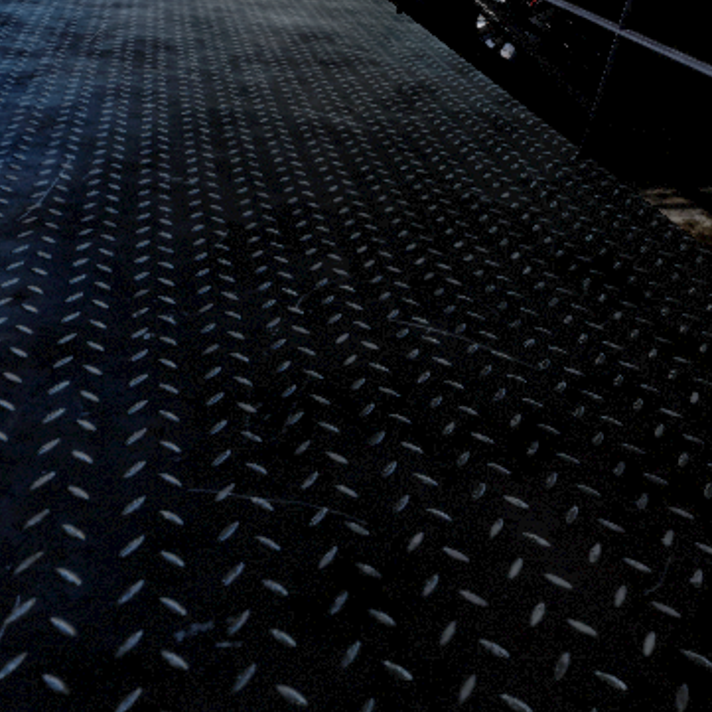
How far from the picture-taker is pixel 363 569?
0.86 metres

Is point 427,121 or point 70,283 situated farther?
point 427,121

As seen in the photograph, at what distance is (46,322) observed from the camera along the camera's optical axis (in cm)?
119

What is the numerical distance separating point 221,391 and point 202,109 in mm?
1393

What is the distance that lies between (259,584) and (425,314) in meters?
0.67

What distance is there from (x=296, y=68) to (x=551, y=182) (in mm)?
1275

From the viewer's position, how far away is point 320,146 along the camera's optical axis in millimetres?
1953

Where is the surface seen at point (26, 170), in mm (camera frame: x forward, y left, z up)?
(1648, 863, 490)

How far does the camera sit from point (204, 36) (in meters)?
2.83

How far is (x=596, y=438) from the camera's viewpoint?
108 centimetres

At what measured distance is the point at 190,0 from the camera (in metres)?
3.36

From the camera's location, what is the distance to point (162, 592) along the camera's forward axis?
31.8 inches

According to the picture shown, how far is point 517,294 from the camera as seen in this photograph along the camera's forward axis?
4.60 ft

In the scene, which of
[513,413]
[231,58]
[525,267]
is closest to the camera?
[513,413]

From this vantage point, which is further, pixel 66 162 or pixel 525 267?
pixel 66 162

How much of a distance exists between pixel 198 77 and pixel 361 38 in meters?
1.09

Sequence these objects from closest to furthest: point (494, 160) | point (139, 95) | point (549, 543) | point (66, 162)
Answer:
point (549, 543)
point (66, 162)
point (494, 160)
point (139, 95)

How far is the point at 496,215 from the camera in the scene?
1694 millimetres

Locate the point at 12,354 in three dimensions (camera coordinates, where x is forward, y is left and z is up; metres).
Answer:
(1.11, 0.60, 0.01)

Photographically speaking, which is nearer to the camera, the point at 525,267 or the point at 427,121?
the point at 525,267

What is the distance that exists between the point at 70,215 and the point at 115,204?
0.11m

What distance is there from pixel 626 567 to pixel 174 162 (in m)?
1.51

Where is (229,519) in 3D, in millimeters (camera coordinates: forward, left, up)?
(896, 175, -226)
